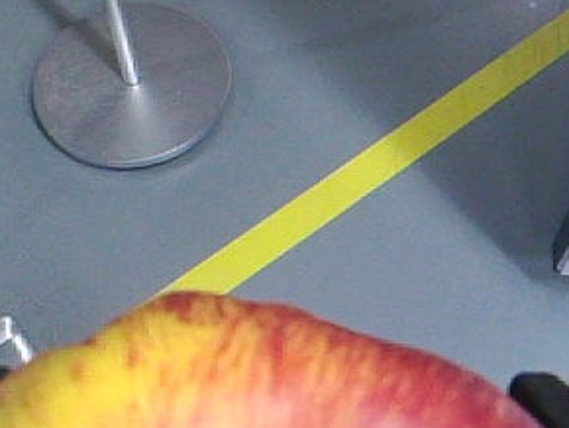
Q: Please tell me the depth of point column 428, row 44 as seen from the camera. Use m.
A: about 1.40 m
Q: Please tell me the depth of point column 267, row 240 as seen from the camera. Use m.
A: about 1.25 m
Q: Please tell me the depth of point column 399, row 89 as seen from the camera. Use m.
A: about 1.36 m
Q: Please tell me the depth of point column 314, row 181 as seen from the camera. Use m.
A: about 1.29 m
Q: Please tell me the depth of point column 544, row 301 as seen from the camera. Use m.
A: about 1.20 m
